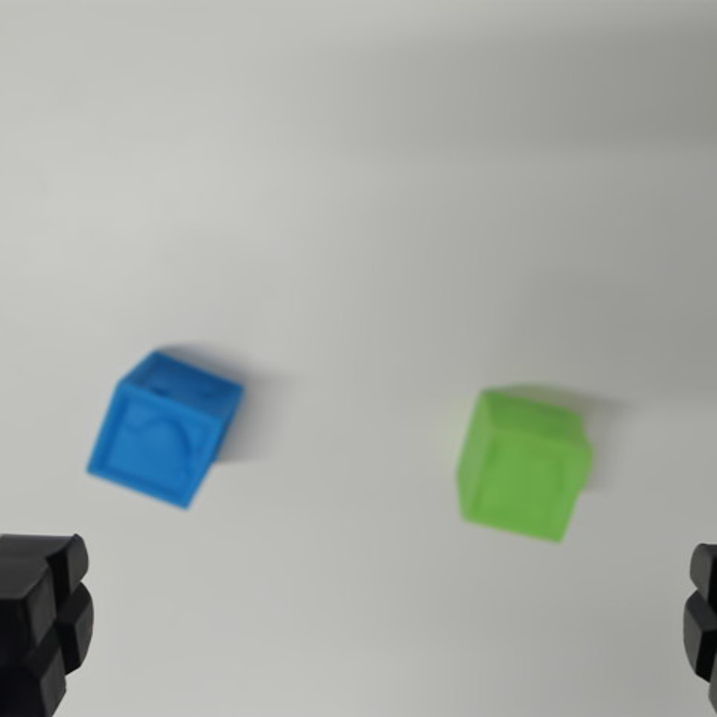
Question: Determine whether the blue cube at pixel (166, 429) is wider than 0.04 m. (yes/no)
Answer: Yes

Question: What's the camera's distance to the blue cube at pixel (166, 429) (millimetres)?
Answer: It's 379 mm away.

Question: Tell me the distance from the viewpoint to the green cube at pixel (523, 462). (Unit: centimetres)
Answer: I'd say 38.5 cm.

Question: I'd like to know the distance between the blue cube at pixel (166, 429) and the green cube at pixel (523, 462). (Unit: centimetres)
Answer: I'd say 18.0 cm.

